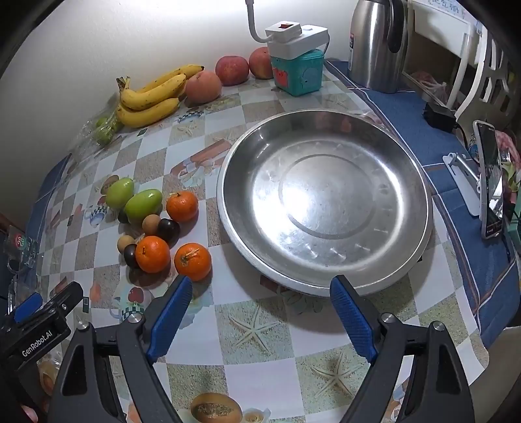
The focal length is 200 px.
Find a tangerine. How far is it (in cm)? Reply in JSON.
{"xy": [193, 261], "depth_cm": 17.2}
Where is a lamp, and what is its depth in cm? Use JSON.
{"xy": [298, 65], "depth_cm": 24.4}
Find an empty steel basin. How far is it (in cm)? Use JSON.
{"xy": [326, 198], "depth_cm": 21.2}
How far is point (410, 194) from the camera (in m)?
0.181
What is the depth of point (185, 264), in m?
0.171
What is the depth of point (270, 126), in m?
0.234
